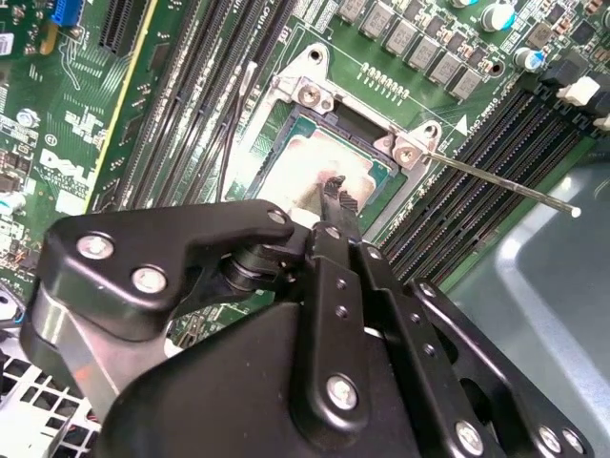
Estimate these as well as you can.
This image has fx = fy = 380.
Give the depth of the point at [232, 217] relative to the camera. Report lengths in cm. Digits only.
10.5
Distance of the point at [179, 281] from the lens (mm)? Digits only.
75
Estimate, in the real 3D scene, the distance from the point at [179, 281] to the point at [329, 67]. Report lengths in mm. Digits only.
107
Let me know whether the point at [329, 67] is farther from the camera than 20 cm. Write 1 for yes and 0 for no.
0
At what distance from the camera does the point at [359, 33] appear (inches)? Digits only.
5.5
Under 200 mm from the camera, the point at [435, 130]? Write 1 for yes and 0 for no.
1
